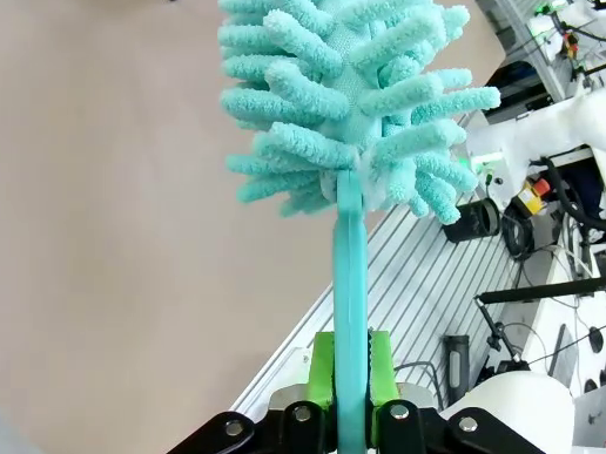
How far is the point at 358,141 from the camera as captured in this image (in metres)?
0.118

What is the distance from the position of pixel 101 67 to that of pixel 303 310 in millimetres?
338

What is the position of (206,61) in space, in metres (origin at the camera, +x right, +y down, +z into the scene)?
(-0.110, -0.187, 0.448)

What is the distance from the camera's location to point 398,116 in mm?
117

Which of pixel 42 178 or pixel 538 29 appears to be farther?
pixel 538 29

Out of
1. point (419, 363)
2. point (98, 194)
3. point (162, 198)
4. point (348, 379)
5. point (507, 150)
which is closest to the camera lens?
point (348, 379)

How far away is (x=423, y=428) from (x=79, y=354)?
0.326 m

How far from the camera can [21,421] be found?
0.278 m

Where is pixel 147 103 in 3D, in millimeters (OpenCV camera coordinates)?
(-158, -126, 401)

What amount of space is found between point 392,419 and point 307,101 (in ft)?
0.281

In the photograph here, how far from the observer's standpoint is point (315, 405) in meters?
0.104

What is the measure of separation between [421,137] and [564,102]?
939 mm

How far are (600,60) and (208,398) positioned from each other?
8.874 ft

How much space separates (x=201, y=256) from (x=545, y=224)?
1070 mm

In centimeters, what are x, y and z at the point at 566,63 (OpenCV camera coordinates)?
(140.8, -89.7, 186.6)

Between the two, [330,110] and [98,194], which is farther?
[98,194]

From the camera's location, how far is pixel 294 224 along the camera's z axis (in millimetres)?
480

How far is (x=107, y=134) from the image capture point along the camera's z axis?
37.2 cm

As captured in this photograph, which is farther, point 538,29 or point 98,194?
point 538,29

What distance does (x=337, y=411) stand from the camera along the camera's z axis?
0.111m

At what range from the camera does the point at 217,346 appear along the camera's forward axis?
401 mm

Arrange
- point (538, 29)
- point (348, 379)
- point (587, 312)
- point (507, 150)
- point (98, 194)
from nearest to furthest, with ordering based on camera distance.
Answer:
point (348, 379), point (98, 194), point (507, 150), point (587, 312), point (538, 29)

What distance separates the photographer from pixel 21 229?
0.312 metres
